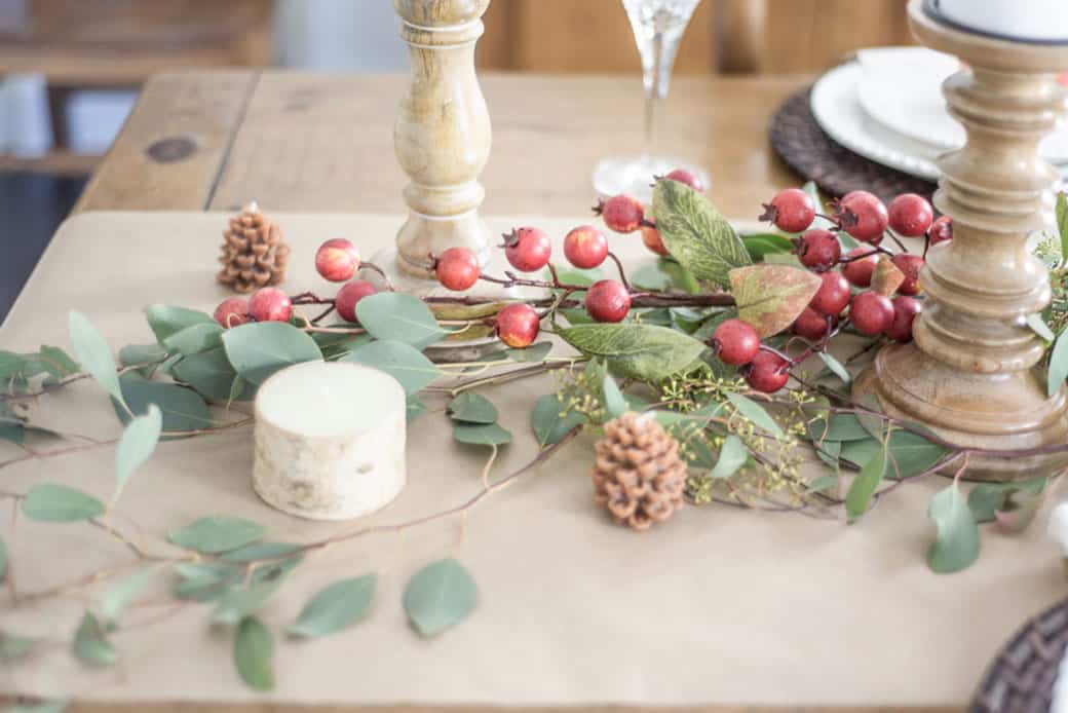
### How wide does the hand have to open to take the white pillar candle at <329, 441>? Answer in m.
Something like 0.081 metres.

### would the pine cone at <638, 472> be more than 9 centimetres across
no

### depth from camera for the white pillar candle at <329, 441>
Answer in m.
0.878 metres.

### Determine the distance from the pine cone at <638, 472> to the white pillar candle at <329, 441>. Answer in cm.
~15.2 centimetres

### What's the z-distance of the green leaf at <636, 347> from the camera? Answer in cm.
It's roughly 96.2 centimetres from the lens.

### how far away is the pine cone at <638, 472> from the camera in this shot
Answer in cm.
The depth is 89.0 centimetres.

